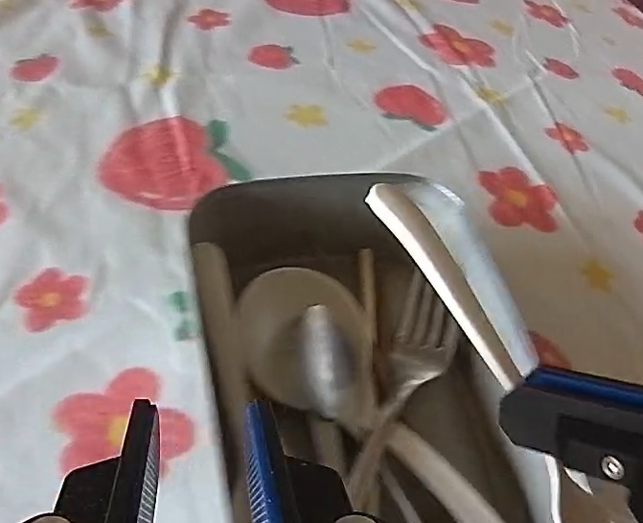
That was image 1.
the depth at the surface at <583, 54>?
20.3 inches
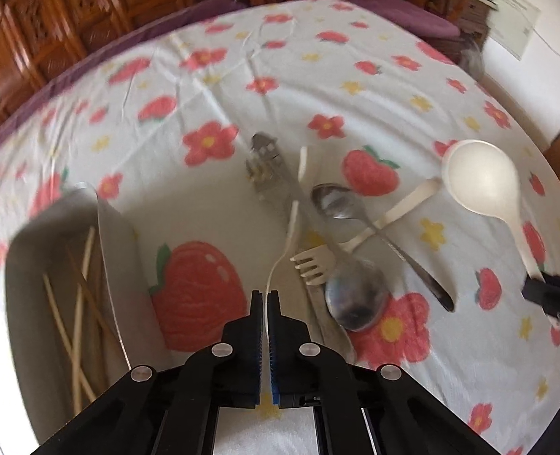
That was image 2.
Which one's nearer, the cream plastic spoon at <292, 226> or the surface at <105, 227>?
the surface at <105, 227>
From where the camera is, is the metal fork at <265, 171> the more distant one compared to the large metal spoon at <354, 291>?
yes
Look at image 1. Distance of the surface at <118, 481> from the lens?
3.5 inches
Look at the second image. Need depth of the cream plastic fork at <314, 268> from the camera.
6.6 inches
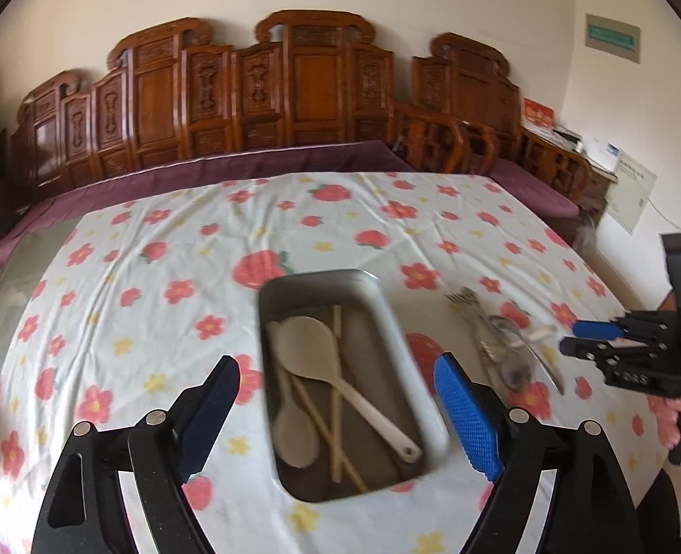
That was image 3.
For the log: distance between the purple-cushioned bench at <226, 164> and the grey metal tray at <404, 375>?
38.6 inches
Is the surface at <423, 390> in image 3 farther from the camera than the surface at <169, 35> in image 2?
no
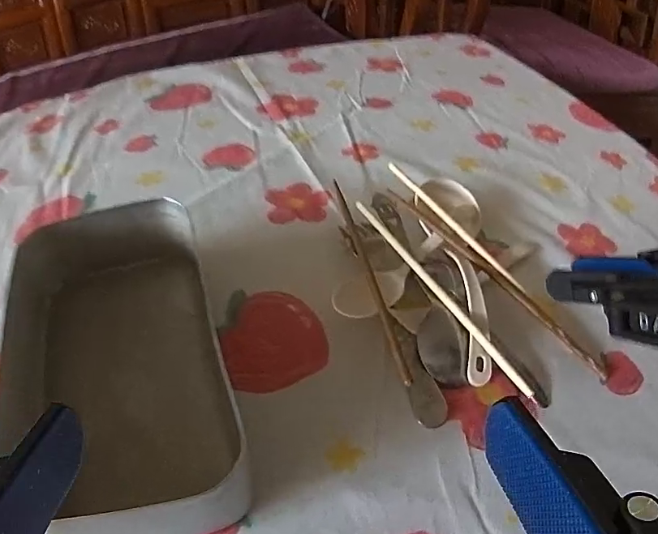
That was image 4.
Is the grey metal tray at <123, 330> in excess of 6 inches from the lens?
yes
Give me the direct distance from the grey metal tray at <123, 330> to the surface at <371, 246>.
7.2 inches
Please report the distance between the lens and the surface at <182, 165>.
17.5 inches
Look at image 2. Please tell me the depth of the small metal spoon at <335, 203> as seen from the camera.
7.5 inches
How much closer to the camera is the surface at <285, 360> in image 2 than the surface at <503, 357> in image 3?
8.2 inches
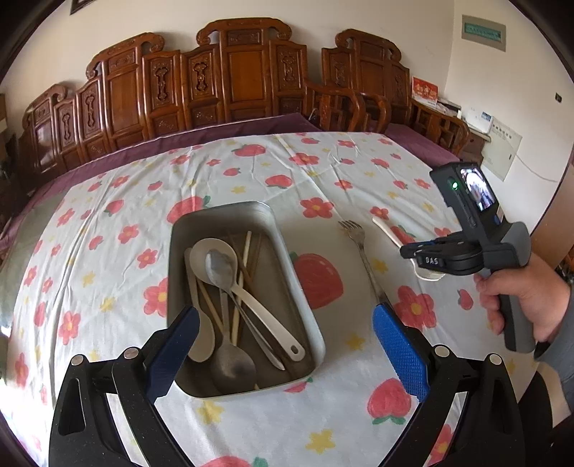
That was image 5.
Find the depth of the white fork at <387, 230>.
12.4 inches
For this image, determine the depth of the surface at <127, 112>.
32.0 inches
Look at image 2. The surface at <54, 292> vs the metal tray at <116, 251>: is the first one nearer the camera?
no
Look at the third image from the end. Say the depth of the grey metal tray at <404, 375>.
9.5 inches
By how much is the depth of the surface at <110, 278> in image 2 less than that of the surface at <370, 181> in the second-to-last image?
12.1 inches
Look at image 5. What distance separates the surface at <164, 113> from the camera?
35.2 inches
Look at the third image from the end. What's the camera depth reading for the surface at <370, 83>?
41.8 inches
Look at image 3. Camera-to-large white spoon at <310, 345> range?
10.2 inches
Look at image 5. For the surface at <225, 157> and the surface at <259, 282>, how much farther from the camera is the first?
8.7 inches
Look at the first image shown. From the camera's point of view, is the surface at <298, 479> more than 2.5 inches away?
yes
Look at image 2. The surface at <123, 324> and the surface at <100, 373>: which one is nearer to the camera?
the surface at <123, 324>
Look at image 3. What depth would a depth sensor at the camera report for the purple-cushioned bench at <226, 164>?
37.1 inches
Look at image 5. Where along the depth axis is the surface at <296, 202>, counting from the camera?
14.1 inches
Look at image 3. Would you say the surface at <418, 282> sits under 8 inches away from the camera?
no
